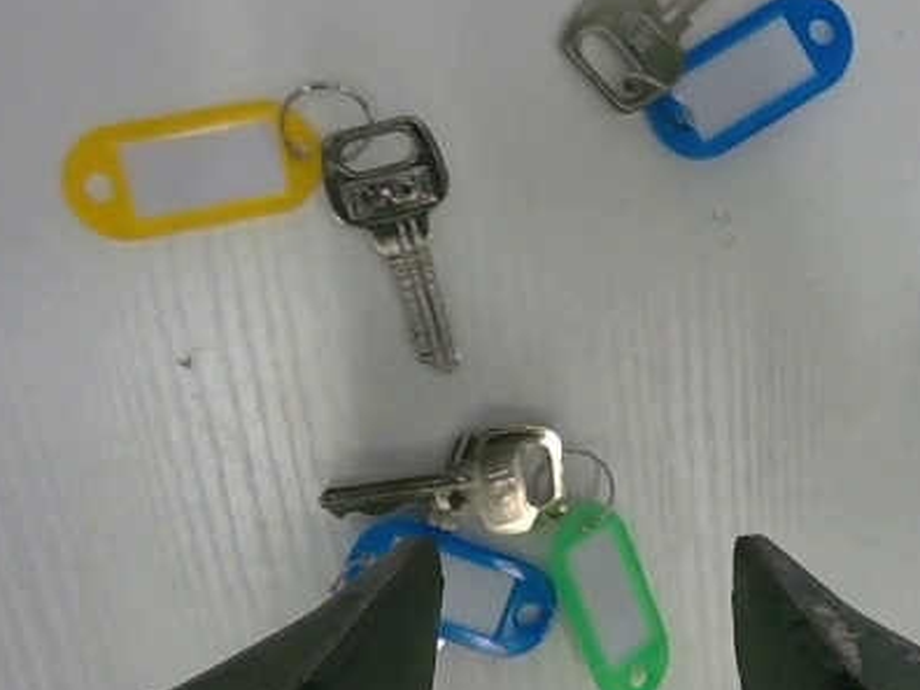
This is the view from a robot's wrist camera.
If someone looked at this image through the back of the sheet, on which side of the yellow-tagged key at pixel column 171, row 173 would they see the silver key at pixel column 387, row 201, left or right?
Left.
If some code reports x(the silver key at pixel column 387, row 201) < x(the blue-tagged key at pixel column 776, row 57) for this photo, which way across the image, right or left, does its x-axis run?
Right.
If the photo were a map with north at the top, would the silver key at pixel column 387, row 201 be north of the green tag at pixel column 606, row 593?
Yes.
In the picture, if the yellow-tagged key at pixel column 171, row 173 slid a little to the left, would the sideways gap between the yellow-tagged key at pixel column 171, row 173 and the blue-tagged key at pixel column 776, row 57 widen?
Yes.
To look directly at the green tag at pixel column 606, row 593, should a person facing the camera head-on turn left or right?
Left.
